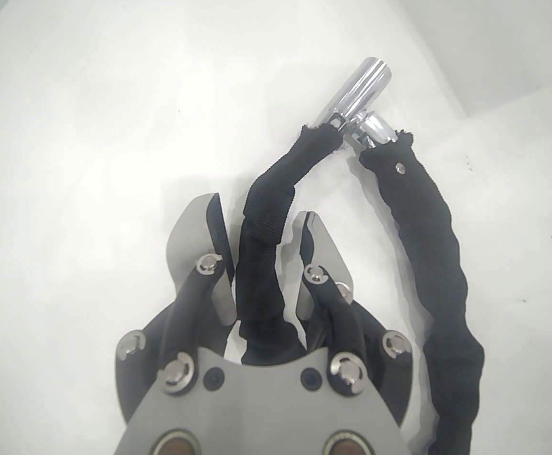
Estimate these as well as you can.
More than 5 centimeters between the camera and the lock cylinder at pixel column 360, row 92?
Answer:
yes
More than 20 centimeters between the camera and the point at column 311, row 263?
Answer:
no
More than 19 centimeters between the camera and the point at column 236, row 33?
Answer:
no
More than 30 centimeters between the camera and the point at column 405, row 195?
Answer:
no
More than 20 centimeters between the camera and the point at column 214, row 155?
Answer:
no
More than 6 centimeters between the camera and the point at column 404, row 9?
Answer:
yes
